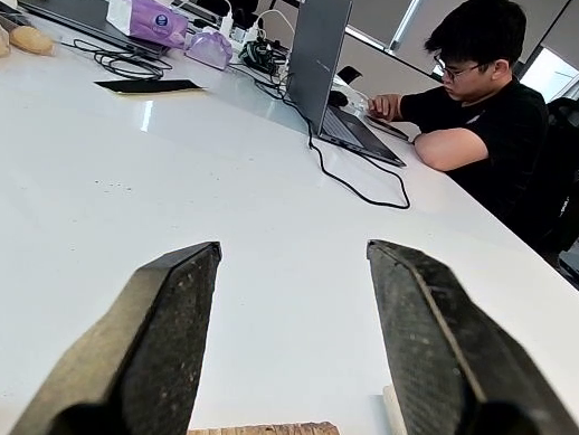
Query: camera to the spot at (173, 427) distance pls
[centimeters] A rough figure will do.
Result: 7 centimeters
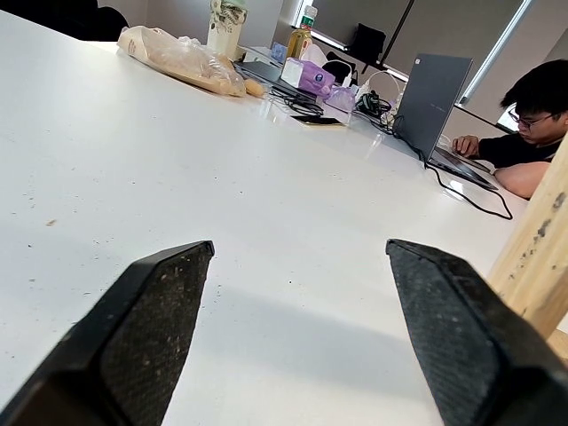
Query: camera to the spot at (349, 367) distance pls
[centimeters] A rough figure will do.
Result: 14 centimeters
